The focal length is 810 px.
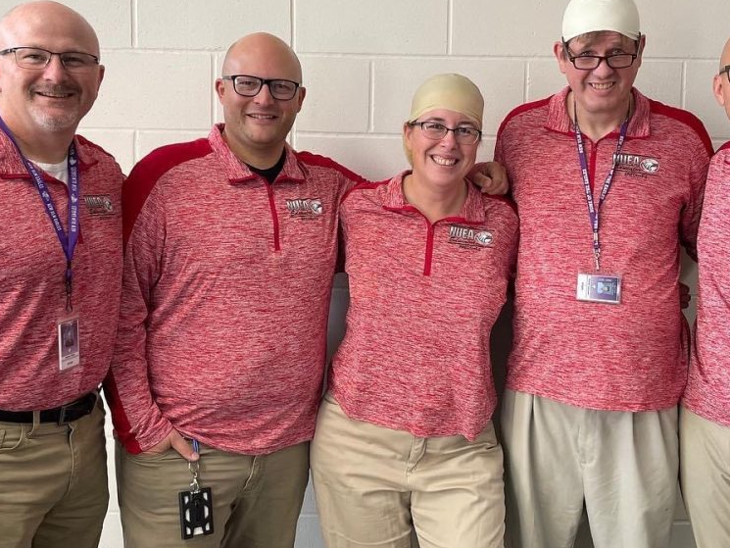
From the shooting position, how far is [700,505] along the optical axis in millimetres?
2082

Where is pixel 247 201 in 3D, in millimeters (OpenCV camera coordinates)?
(-289, -181, 2011)

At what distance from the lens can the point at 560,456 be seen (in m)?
2.10

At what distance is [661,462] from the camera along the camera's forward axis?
2067 millimetres

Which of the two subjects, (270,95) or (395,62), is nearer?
(270,95)

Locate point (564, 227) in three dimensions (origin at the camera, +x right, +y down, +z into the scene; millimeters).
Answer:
(512, -118, 2027)

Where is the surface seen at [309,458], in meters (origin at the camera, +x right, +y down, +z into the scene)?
(-0.15, 0.49, 2.19)

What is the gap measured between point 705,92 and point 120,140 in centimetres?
177

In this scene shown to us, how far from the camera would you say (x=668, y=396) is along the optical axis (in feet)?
6.69

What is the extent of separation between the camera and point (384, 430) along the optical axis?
2.03 m

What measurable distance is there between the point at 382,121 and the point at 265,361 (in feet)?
2.79

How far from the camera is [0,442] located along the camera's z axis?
1.79 m

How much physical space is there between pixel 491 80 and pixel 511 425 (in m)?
1.01

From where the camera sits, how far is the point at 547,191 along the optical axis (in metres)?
2.07

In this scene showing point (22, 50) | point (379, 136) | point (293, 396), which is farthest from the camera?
point (379, 136)

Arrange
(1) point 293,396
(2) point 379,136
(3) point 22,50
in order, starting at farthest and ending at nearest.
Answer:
(2) point 379,136 > (1) point 293,396 > (3) point 22,50

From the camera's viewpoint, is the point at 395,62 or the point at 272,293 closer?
the point at 272,293

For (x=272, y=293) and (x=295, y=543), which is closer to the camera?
(x=272, y=293)

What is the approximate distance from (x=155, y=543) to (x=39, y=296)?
69cm

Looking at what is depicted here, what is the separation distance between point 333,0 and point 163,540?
1.55m

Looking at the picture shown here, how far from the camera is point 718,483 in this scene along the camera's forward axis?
204cm

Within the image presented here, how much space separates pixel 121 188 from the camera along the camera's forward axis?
6.73 ft

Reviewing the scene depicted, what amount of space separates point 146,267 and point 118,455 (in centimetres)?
51
